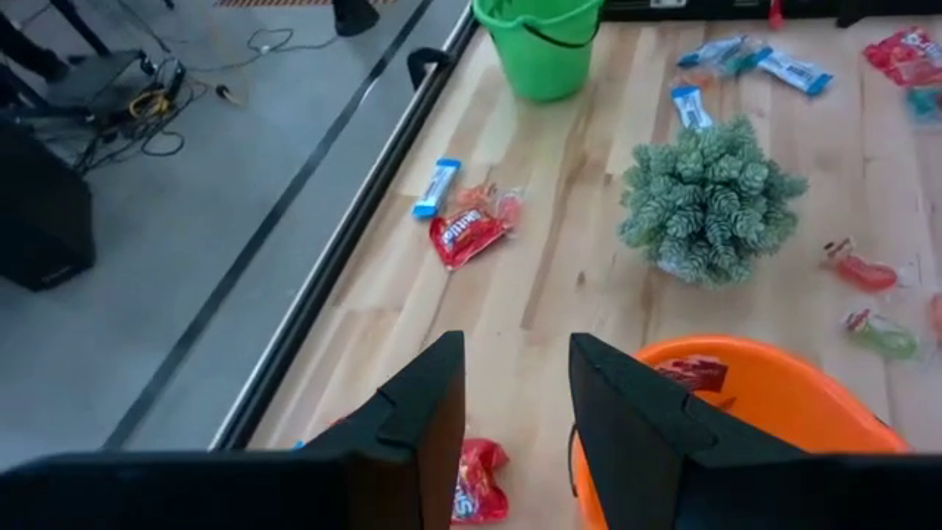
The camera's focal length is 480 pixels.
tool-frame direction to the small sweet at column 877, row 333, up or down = Down
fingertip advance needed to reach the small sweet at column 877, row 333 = 26.5 cm
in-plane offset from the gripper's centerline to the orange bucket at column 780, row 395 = Right by 18.1 cm, down by 12.0 cm
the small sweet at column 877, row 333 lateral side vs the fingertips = Right
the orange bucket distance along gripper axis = 15.6 cm
